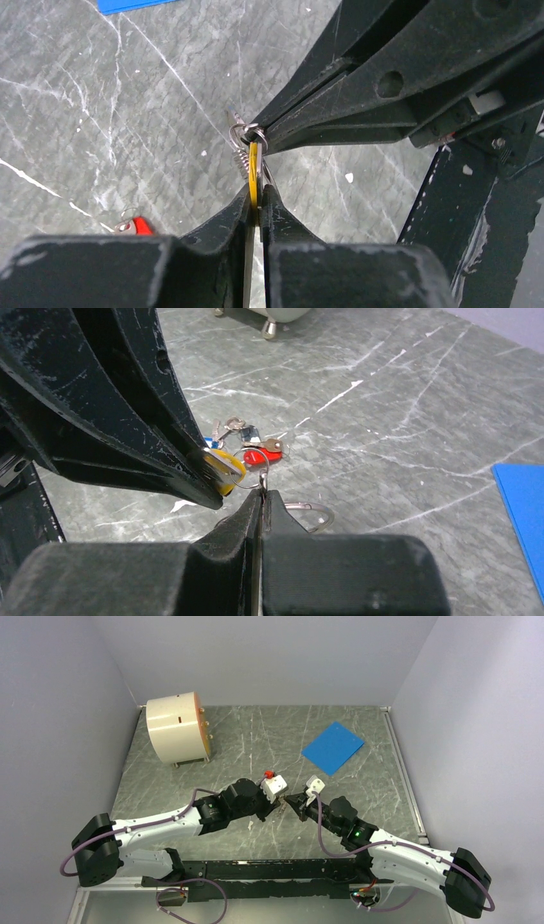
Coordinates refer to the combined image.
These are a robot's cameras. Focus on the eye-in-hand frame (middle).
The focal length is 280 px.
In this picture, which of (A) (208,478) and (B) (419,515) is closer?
(A) (208,478)

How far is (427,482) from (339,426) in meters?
0.13

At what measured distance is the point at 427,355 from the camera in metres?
0.46

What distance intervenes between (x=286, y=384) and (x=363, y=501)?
8.28 inches

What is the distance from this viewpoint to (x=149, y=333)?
10.0 cm

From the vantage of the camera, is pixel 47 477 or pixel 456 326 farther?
pixel 456 326

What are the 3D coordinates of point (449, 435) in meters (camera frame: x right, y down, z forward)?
(0.227, -0.033, 0.365)

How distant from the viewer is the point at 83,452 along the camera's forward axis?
0.393 feet

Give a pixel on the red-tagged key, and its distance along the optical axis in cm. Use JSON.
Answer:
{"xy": [271, 456], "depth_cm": 34.3}

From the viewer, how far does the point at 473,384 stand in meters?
0.42

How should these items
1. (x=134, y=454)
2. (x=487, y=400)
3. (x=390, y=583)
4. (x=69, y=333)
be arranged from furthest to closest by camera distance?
1. (x=487, y=400)
2. (x=134, y=454)
3. (x=69, y=333)
4. (x=390, y=583)

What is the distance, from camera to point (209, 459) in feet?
0.42

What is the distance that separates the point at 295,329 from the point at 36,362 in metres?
0.49

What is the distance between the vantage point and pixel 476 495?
317mm

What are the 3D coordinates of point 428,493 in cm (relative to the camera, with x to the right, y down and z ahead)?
(17.4, 3.7, 31.9)

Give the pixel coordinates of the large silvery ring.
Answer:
(316, 508)

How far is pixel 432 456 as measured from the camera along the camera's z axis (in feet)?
1.14

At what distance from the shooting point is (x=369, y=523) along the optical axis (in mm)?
301

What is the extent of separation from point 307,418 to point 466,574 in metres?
0.25
